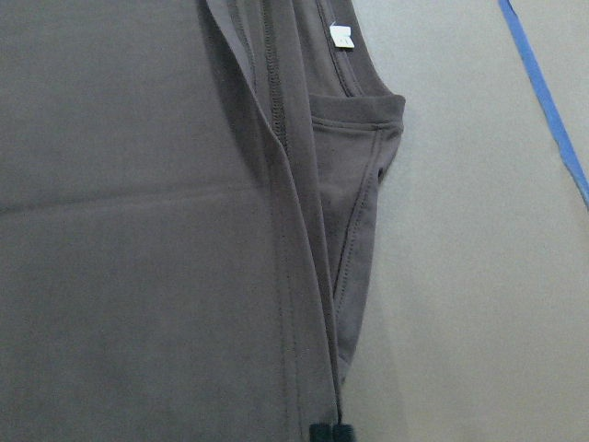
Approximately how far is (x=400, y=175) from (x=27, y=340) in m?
0.207

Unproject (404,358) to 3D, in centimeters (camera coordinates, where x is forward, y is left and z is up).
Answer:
(19.5, -5.0, -6.4)

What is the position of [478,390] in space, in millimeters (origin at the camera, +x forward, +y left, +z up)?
(191, -82, -77)

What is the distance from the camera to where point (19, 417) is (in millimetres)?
190

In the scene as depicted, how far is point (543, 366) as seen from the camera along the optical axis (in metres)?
0.198

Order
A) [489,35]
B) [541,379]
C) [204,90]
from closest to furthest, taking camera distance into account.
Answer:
[541,379] → [204,90] → [489,35]

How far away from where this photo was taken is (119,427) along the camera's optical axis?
0.618 feet

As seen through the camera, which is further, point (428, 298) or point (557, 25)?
point (557, 25)

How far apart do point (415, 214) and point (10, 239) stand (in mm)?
211

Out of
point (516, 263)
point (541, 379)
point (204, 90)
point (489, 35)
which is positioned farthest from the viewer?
point (489, 35)

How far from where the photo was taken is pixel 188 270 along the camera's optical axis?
21.7 centimetres

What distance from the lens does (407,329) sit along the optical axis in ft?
0.658

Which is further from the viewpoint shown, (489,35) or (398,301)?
(489,35)

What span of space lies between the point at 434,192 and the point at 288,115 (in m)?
0.092

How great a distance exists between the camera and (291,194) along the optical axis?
0.225m

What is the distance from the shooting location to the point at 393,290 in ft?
0.683

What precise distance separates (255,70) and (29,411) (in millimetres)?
210

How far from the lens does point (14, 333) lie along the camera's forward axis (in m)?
0.203

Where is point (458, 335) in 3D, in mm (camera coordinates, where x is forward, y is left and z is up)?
(201, -77, -55)

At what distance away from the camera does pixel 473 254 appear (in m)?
0.219

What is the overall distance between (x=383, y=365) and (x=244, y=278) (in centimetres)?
7.8

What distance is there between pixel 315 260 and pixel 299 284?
0.014 meters

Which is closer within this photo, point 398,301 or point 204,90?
point 398,301
